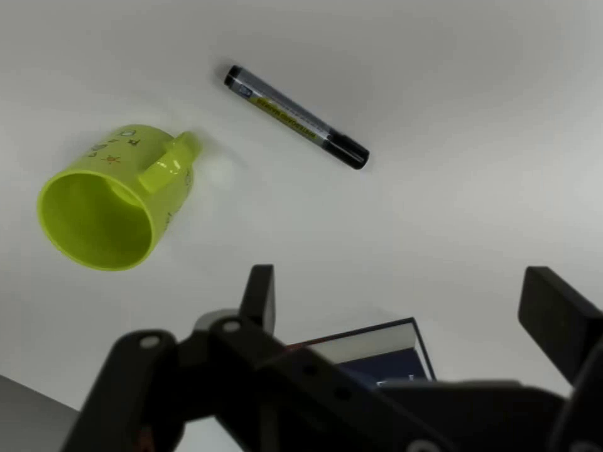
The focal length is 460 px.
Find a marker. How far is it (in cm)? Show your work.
Location: (296, 117)
Endpoints: (227, 72), (365, 163)
Size in the image = √((365 - 227)² + (163 - 72)²) = 165 px
Actual size ≈ 12.8 cm
Distance from the camera = focal length × actual size / size in the image = 460 × 12.8 / 165 = 35.7 cm
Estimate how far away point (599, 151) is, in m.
0.372
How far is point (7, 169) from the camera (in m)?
0.424
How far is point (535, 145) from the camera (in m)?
0.373
